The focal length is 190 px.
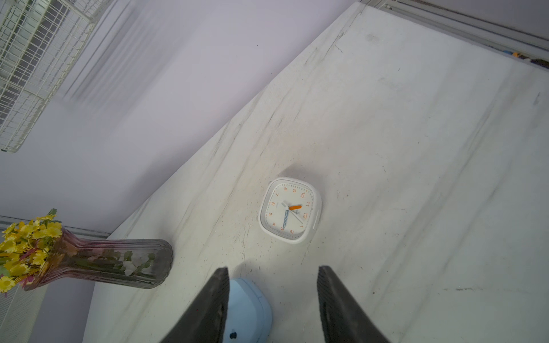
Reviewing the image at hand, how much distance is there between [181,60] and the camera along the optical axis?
1.477 feet

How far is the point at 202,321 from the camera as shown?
2.50 inches

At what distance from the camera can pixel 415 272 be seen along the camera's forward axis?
0.22m

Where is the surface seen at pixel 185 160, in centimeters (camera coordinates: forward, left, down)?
(63.9, 28.5, -2.2)

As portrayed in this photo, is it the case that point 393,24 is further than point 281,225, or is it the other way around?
point 393,24

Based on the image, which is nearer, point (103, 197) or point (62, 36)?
point (62, 36)

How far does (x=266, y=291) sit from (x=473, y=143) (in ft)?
1.12

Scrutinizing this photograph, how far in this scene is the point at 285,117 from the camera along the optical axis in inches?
17.40

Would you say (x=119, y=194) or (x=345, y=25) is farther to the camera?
(x=119, y=194)

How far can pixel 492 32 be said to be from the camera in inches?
10.95

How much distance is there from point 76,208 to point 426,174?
948 millimetres

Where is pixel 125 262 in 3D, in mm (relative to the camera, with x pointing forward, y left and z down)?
(401, 305, 186)

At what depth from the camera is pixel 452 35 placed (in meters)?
0.30

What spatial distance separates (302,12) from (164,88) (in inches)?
14.82

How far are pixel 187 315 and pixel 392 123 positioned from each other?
1.119 feet

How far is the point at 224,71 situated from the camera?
1.622ft

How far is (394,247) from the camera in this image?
0.24 meters

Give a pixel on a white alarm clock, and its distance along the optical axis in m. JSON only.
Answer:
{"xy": [289, 211], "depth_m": 0.304}
